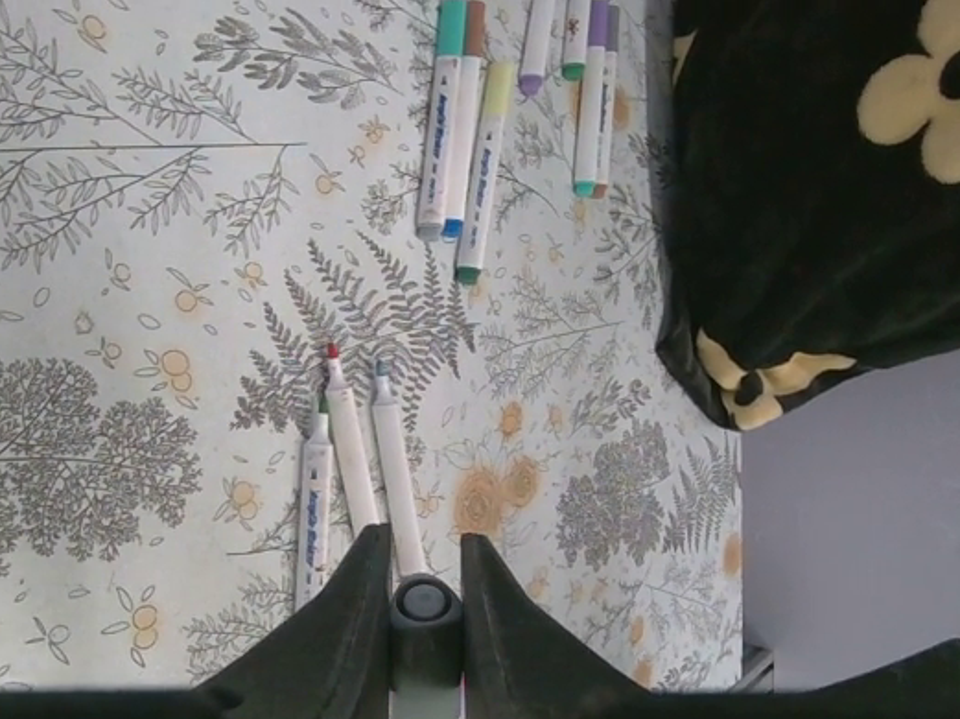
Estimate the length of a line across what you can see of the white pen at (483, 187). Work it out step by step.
Real size ≈ 12.3 cm
Opposite edges: (467, 285), (504, 63)
Size in the image = √((504 − 467)² + (285 − 63)²) = 225 px
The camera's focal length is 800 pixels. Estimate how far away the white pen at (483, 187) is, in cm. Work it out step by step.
Distance from the camera = focal length × real size ÷ size in the image = 800 × 12.3 ÷ 225 = 43.7 cm
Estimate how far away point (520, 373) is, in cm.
46.1
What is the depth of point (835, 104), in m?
0.476
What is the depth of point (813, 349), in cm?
56.9
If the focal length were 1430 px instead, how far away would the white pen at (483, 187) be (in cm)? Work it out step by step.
Distance from the camera = focal length × real size ÷ size in the image = 1430 × 12.3 ÷ 225 = 78.2 cm
